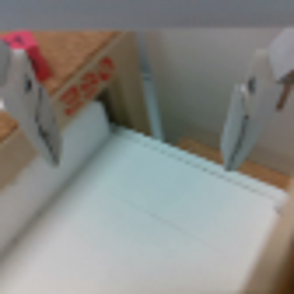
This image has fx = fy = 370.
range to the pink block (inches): 13
